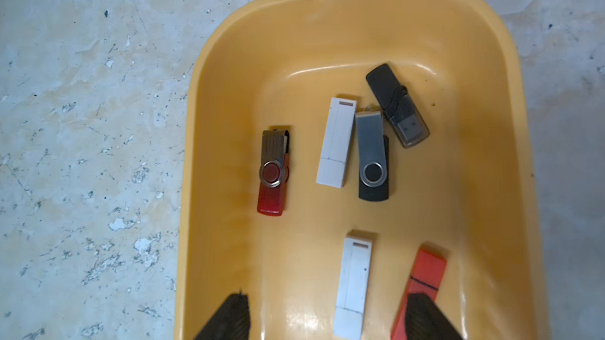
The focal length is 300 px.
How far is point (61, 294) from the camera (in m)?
0.241
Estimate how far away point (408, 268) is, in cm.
18.5
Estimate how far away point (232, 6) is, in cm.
24.0
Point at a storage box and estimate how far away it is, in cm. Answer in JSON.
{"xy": [338, 33], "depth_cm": 18.2}
